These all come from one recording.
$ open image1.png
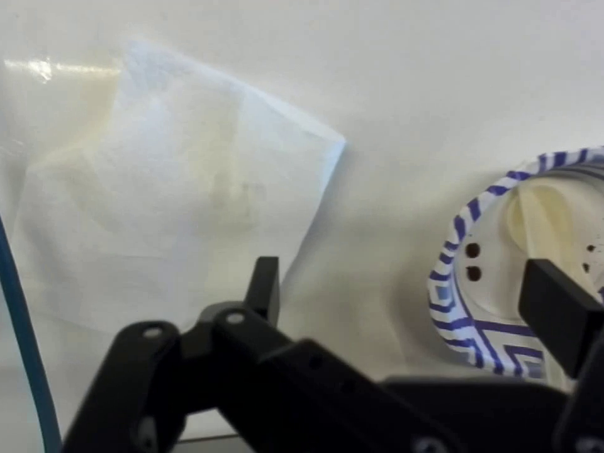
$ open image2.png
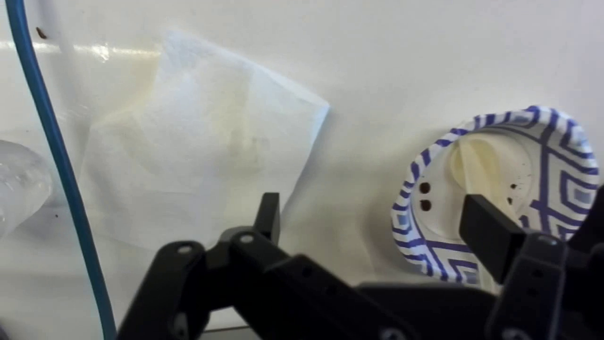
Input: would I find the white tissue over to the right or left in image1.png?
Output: Left
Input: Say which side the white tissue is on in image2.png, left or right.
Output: Left
